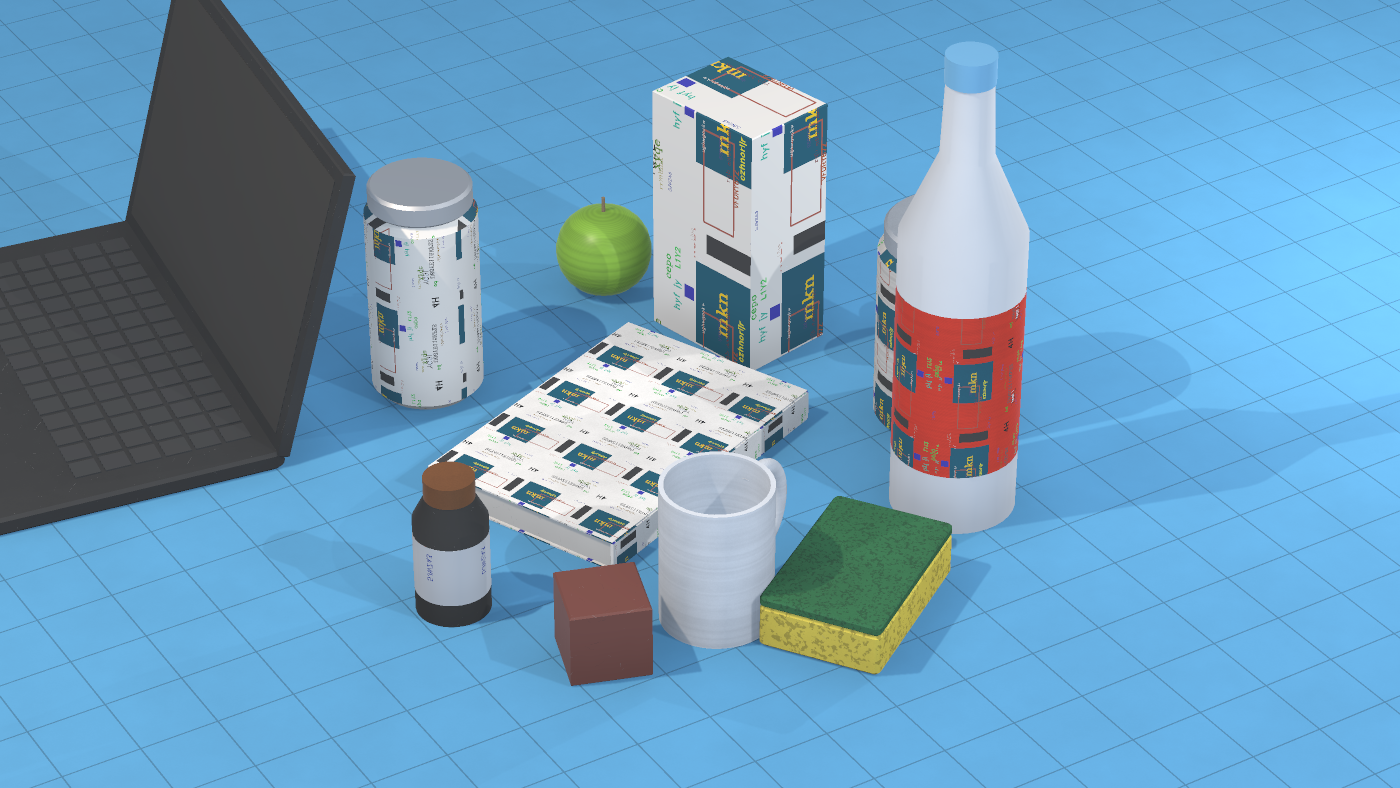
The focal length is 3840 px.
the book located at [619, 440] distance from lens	2.33 m
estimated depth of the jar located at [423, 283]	2.34 m
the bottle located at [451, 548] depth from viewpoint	2.17 m
